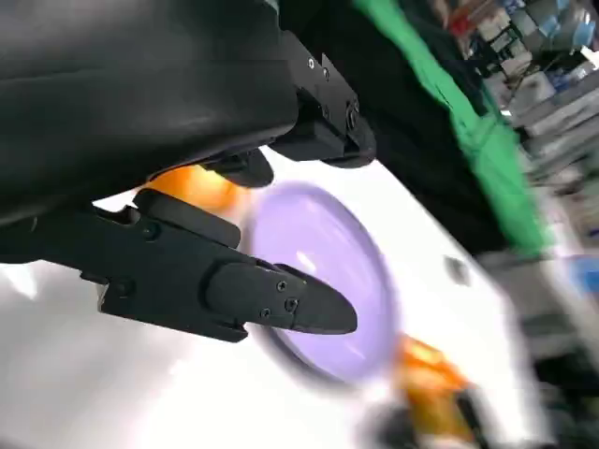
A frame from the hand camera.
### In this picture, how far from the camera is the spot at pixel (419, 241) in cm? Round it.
~60 centimetres

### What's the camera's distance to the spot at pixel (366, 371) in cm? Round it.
~33 centimetres

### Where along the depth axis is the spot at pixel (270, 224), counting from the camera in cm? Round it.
~34 centimetres

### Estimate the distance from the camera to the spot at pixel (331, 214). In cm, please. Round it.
~41 centimetres

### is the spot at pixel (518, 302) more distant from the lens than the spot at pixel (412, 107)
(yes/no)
Yes

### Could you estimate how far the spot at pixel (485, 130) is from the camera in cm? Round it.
~94 centimetres

